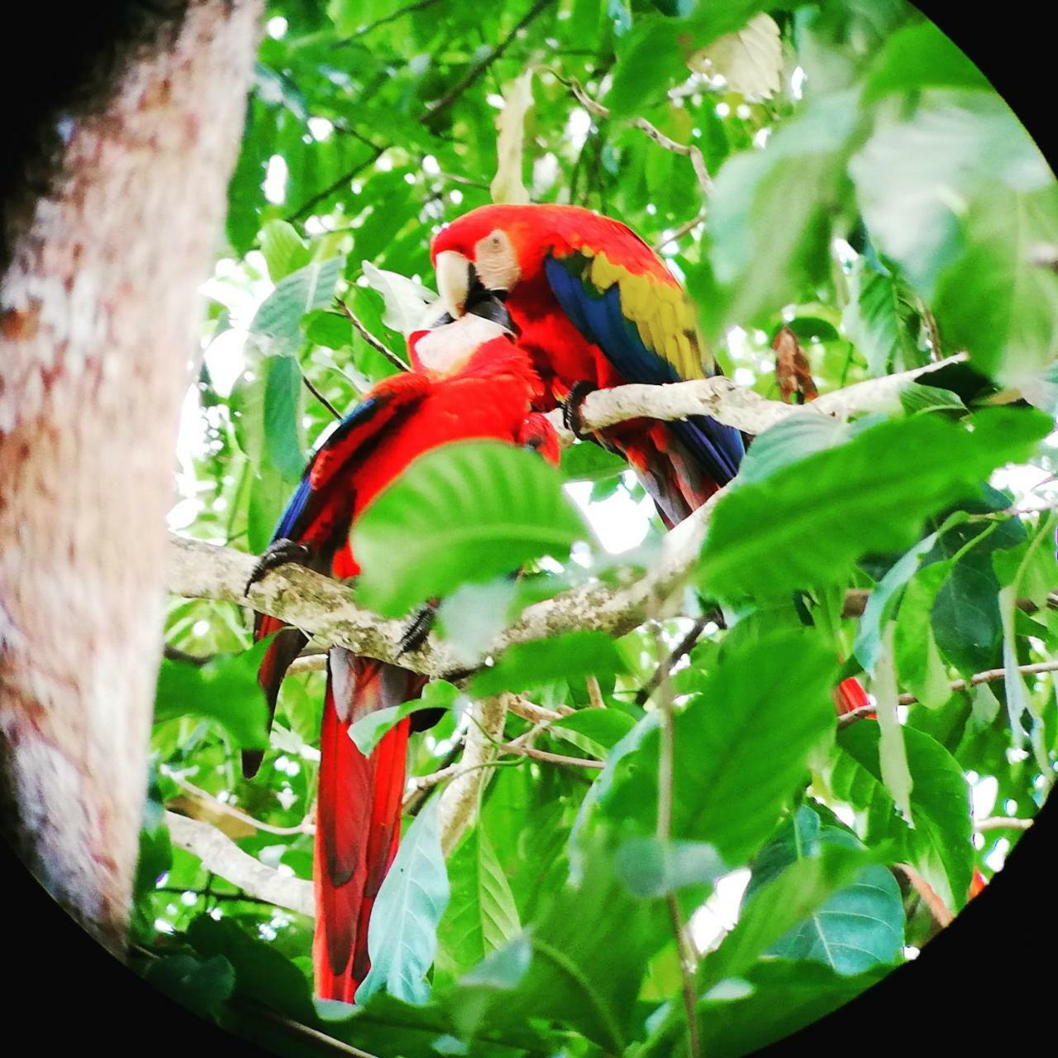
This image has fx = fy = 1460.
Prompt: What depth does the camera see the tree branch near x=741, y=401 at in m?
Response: 1.4 m

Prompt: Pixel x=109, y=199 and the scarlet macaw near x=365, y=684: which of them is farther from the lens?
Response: the scarlet macaw near x=365, y=684

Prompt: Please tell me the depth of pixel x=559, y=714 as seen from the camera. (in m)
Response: 1.4 m

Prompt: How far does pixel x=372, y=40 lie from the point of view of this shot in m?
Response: 1.4 m

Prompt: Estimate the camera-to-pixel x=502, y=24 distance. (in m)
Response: 1.4 m

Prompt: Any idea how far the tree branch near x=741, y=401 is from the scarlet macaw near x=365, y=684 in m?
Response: 0.5 m

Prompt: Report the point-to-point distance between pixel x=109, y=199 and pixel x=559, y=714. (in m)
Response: 0.6 m

